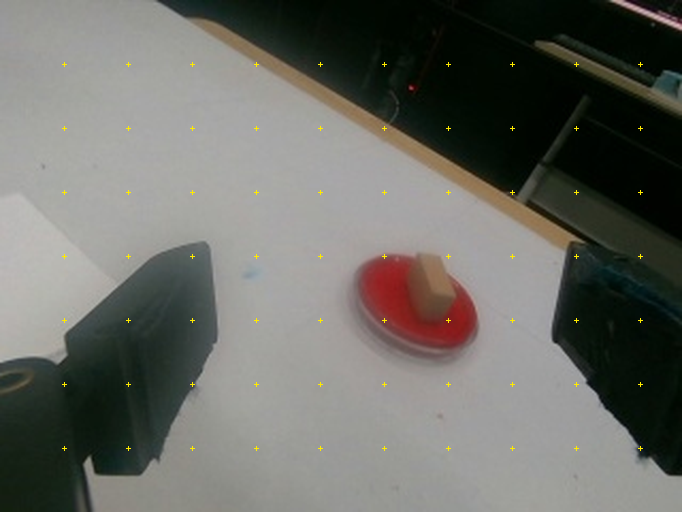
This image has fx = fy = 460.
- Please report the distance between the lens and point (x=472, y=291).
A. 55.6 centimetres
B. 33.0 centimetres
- B
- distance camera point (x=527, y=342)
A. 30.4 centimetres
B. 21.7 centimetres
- A
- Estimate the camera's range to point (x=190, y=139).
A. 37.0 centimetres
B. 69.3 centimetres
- A
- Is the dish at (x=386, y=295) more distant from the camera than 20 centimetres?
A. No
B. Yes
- B
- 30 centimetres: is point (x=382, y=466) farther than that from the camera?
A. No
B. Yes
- A
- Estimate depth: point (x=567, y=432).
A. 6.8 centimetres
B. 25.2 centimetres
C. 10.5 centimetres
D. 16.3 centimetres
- B
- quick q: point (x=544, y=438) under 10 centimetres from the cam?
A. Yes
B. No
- B
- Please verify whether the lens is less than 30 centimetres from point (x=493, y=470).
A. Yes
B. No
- A
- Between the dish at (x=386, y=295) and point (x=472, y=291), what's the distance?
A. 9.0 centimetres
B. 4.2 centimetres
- A
